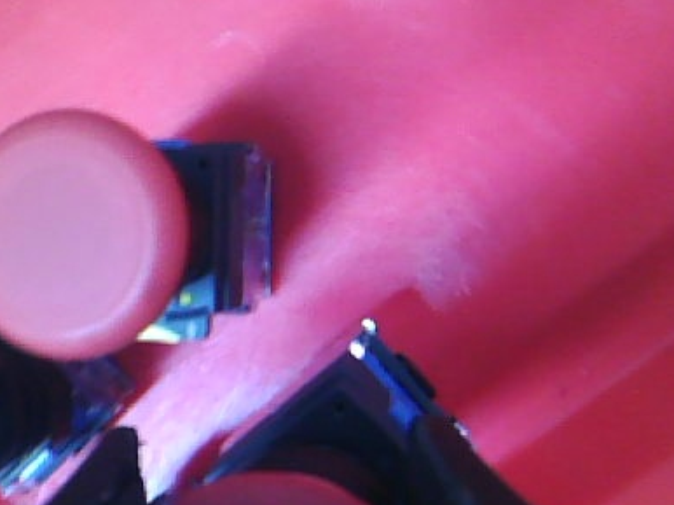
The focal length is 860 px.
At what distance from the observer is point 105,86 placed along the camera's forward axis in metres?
0.206

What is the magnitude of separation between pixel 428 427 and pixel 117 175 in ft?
0.189

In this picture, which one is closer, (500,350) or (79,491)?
(79,491)

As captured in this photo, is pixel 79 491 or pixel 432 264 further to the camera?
pixel 432 264

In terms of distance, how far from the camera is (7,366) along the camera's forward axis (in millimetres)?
166

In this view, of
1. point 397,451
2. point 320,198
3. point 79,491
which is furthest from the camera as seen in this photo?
point 320,198

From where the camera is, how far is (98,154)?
0.415 ft

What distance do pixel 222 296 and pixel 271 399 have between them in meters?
0.045

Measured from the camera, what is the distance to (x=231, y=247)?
0.542 ft

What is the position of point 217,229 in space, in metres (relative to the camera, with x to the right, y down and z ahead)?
(-0.023, -0.004, 0.164)

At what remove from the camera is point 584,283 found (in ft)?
0.625

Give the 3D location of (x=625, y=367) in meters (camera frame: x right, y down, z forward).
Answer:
(0.061, 0.024, 0.188)

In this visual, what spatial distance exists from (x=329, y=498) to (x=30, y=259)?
64mm

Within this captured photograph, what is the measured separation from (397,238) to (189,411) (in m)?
0.064

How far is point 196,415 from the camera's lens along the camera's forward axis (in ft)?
0.668

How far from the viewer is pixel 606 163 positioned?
7.46 inches

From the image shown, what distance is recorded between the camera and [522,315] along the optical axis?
0.192 metres

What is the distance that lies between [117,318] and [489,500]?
62 mm

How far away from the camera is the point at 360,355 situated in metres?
0.137

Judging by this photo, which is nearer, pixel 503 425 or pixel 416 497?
pixel 416 497

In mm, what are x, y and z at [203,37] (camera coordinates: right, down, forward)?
(-32, -51, 202)

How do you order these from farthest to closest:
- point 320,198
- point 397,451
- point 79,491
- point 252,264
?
point 320,198, point 252,264, point 397,451, point 79,491

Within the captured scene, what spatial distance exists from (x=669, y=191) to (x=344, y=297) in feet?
0.237
